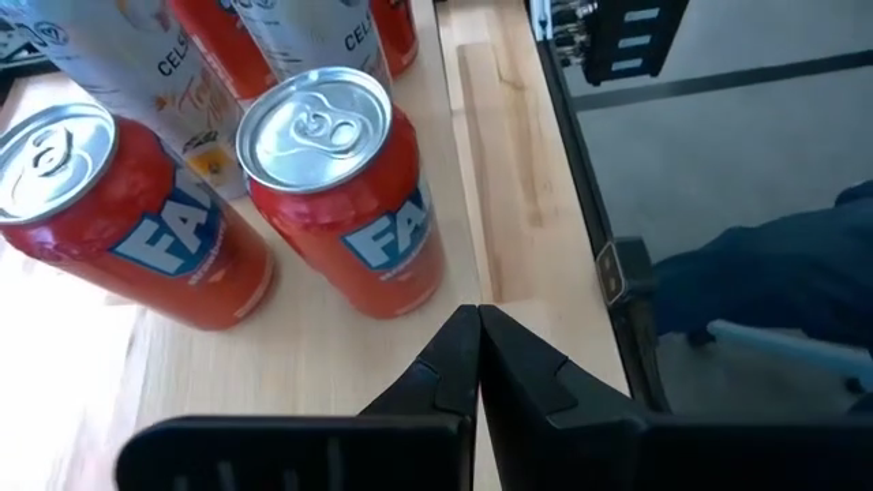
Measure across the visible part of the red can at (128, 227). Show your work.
True size ~ 6.3 cm
Edges: (103, 287), (162, 149)
Size in the image = sqrt((162 - 103)**2 + (287 - 149)**2) = 150 px
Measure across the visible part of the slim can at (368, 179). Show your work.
True size ~ 5.9 cm
Edges: (289, 242), (415, 142)
Size in the image = sqrt((415 - 289)**2 + (242 - 142)**2) = 161 px
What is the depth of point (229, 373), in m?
0.243
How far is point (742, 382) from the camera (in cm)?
109.1
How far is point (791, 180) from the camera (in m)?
1.299
